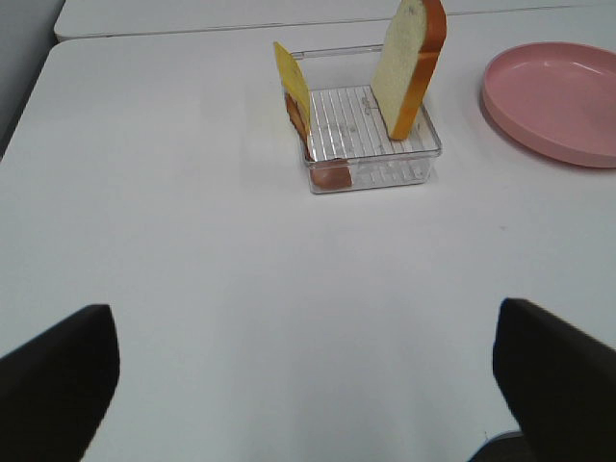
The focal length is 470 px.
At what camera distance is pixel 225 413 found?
344mm

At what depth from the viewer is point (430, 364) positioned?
36.6cm

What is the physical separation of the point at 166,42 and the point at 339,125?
11.55 inches

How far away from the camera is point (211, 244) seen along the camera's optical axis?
0.44m

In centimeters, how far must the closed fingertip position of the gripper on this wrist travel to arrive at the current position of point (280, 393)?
25.5

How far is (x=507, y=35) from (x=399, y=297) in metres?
0.47

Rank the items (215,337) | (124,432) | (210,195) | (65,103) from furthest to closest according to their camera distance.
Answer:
(65,103) → (210,195) → (215,337) → (124,432)

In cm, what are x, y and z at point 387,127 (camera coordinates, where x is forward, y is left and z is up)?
(53.2, -9.1, 9.2)

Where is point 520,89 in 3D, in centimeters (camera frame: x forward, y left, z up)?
(58.2, -26.0, 14.6)

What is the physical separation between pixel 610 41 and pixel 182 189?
1.999ft

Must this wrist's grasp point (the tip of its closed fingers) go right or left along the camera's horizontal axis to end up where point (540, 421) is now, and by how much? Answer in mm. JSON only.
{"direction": "right", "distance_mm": 50}

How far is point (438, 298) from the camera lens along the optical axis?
1.321 feet

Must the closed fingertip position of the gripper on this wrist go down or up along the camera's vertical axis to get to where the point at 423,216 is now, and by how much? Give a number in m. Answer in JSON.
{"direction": "up", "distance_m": 0.026}

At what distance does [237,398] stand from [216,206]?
19.2 centimetres

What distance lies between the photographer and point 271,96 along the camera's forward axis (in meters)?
0.59

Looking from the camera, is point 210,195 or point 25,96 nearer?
point 210,195

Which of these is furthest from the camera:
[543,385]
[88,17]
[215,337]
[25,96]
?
[88,17]

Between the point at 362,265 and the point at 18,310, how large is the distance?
11.52 inches

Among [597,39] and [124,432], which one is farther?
[597,39]

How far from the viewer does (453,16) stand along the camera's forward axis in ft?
2.32

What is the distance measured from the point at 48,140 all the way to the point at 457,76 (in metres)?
0.50

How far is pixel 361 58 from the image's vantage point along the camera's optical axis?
1.879 ft

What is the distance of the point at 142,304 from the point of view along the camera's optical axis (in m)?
0.40

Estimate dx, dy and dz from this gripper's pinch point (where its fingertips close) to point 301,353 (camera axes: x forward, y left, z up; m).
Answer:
(0.251, 0.004, -0.081)

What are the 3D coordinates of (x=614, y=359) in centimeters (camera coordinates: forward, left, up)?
(8.8, -5.7, -2.8)

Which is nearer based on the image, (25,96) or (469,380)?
(469,380)

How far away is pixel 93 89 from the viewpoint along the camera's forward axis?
59.7 centimetres
